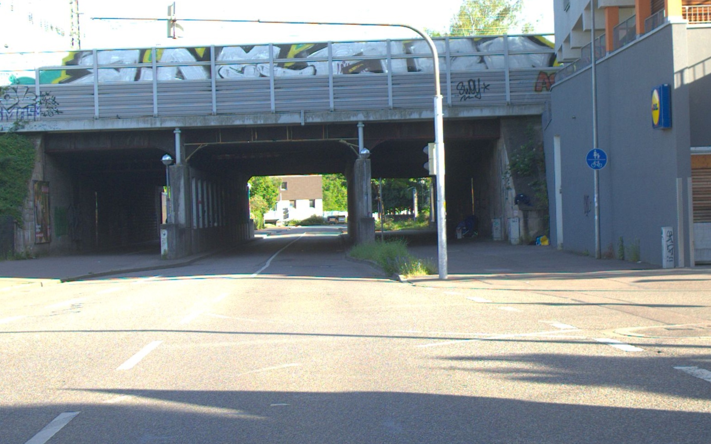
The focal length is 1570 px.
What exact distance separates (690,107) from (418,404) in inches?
988

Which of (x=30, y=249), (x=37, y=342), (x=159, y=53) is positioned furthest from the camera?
(x=159, y=53)

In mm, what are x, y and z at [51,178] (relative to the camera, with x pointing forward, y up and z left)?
(66281, 1832, 12883)

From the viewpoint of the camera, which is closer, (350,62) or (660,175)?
(660,175)

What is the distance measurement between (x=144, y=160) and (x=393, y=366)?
209 ft

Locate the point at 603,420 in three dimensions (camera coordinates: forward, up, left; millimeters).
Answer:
(10996, -1383, -1737)

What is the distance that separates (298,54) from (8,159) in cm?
1296

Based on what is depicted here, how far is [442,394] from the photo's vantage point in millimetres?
12615

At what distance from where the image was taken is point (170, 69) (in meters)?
66.7

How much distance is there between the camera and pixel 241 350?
17.0 metres

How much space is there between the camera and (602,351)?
16162 millimetres

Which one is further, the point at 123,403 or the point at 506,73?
the point at 506,73

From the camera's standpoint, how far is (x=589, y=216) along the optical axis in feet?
164

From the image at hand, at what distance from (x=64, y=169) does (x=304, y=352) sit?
178 feet

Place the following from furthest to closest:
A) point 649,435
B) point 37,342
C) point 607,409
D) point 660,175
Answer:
point 660,175, point 37,342, point 607,409, point 649,435

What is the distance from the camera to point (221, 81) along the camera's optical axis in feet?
219

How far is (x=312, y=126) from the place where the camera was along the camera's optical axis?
68.4 m

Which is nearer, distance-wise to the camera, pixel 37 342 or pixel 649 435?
pixel 649 435

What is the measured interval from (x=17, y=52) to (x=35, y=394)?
55.4 metres

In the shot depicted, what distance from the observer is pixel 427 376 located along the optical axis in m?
13.9

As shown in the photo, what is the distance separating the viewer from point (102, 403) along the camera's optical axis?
12475mm

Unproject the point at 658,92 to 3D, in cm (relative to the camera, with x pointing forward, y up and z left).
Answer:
(3911, 320, -753)

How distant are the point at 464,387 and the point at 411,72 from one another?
54.3 m
